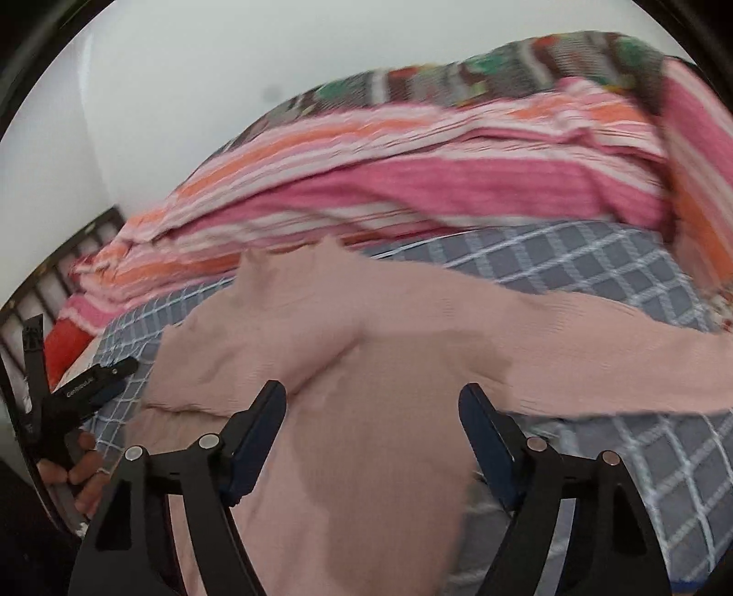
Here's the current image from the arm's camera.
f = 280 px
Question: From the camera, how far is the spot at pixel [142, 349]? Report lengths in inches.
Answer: Around 13.3 in.

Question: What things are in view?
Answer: A pink garment on a bed, a checked sheet, striped bedding, a slatted bed frame, a hand holding a black device, and two dark gripper fingers.

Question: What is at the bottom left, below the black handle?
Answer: A person's fingers

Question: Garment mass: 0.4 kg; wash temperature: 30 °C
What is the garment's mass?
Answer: The garment's mass is 0.4 kg.

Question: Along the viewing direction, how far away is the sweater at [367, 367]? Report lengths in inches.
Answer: Around 8.3 in.

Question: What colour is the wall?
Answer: White

